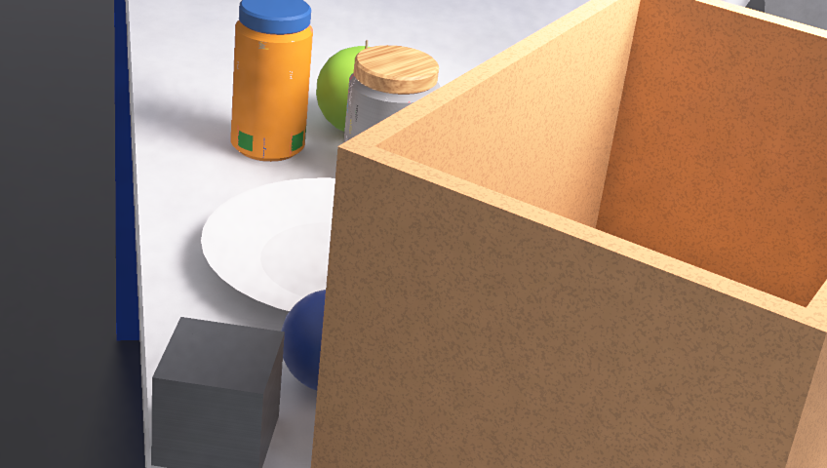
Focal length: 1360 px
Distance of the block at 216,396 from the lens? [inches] 30.6
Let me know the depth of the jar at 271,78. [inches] 43.8
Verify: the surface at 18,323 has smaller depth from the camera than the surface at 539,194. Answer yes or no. No.
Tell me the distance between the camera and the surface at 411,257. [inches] 27.8
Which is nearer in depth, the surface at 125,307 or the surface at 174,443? surface at 174,443
